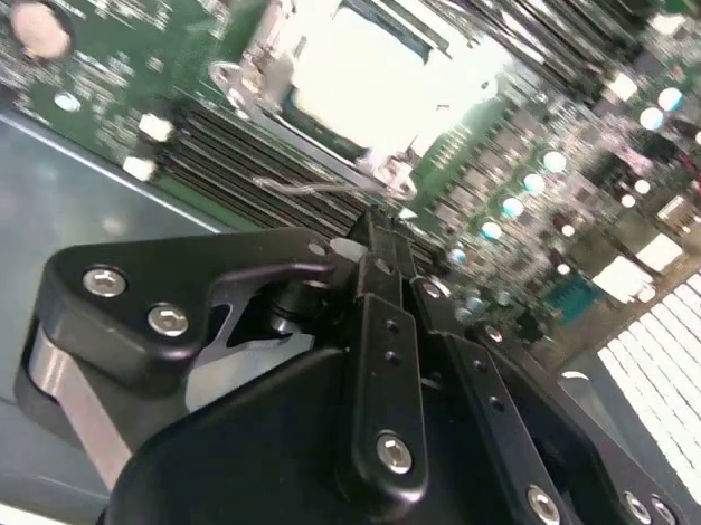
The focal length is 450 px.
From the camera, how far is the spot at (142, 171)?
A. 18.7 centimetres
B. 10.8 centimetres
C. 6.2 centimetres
A

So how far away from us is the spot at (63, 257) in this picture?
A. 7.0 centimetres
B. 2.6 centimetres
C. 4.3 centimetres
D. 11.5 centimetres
A

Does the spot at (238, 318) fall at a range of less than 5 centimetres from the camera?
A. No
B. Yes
A

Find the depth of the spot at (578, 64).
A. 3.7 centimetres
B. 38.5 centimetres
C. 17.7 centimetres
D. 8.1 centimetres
C

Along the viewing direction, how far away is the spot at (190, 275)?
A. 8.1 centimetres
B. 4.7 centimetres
A

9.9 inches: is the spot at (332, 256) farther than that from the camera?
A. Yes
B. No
B

